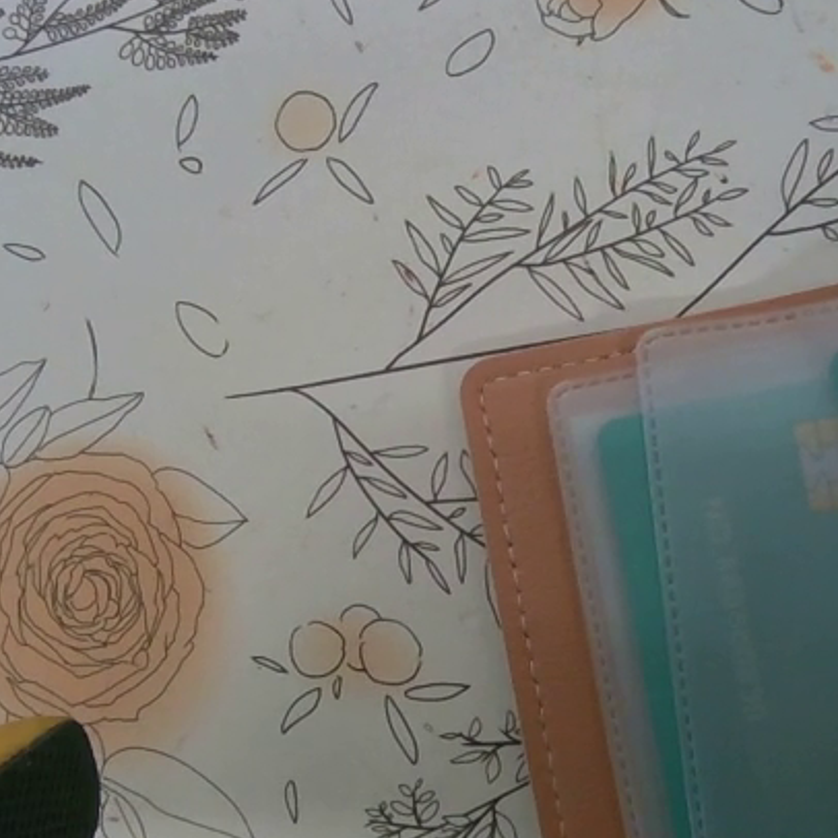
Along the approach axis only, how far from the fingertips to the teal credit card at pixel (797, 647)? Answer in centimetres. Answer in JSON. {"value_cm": 0.9}
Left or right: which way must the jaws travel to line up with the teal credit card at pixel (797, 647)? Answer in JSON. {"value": "right"}
